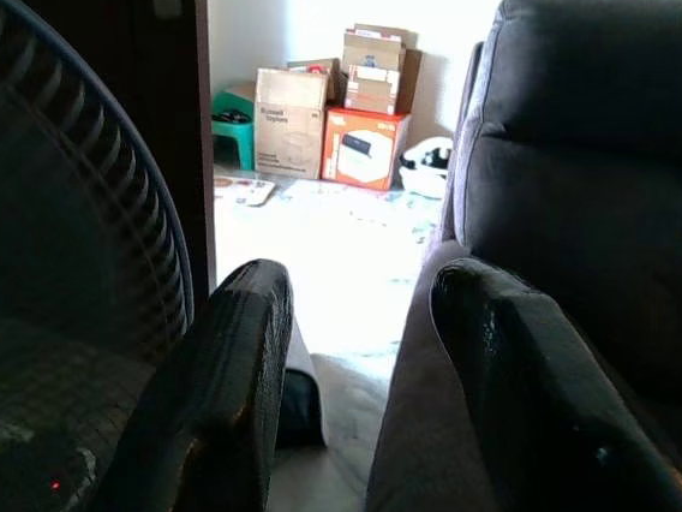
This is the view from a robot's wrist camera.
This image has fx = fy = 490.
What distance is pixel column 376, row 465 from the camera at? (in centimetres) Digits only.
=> 41.7
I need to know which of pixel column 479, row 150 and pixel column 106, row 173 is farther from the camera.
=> pixel column 479, row 150
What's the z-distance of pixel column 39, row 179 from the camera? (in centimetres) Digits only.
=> 19.6
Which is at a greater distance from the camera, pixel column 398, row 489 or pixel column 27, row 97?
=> pixel column 398, row 489
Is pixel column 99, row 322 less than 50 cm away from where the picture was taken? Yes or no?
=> Yes
